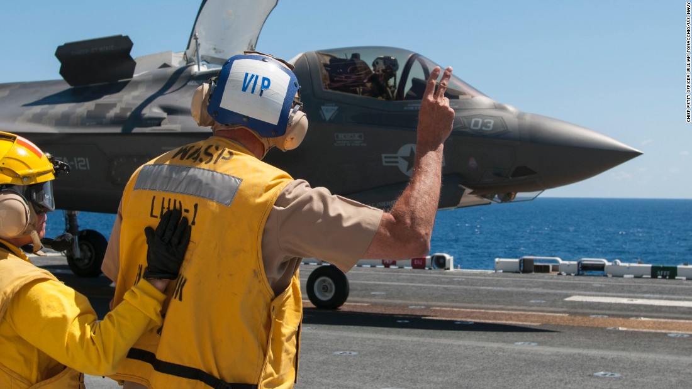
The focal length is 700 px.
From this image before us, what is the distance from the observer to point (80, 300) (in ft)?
7.88

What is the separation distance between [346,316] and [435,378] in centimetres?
392

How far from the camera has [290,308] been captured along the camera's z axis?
8.04ft

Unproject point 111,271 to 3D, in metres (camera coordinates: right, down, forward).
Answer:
(-0.91, 0.30, 2.75)

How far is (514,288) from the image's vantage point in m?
13.8

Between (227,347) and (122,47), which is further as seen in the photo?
(122,47)

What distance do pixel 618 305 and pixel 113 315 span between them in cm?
1060

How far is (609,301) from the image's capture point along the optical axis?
1189 cm

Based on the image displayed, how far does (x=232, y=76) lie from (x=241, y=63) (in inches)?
2.6

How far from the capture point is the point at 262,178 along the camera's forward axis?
232 cm

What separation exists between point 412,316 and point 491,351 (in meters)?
2.89

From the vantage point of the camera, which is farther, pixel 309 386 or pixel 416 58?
pixel 416 58

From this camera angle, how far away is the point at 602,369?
6543mm

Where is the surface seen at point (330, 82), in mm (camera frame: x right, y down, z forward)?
(-210, -1533, 9594)

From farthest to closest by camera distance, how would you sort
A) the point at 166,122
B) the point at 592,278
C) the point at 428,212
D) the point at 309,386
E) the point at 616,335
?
1. the point at 592,278
2. the point at 166,122
3. the point at 616,335
4. the point at 309,386
5. the point at 428,212

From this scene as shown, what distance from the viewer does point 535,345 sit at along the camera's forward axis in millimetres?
7703

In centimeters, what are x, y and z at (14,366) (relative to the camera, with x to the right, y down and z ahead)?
(-112, 58, 238)

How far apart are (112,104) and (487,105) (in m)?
5.63

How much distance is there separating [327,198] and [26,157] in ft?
3.99

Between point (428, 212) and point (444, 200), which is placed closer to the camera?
point (428, 212)

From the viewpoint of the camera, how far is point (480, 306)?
11.4 metres

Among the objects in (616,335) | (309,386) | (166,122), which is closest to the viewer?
(309,386)

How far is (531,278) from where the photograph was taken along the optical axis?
15836 mm
